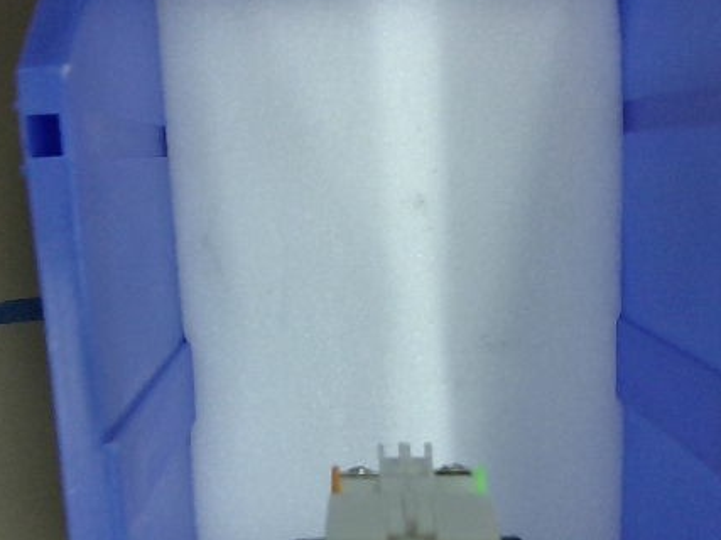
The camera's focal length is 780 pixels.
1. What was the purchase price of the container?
The photo cannot show that.
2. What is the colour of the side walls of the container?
They are blue.
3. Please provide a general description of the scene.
The view looks down into a container with a pale, padded-looking lining and no loose objects resting on it. A light grey device with small orange and green marks enters from the bottom edge. A brownish surface is partly visible beyond the container on the left.
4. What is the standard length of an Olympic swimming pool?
An Olympic swimming pool is 50 metres long.
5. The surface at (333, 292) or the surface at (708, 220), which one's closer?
surface at (708, 220)
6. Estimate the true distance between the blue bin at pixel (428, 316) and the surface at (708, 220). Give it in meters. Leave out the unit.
0.118
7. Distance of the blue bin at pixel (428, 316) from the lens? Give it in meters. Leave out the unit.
0.334
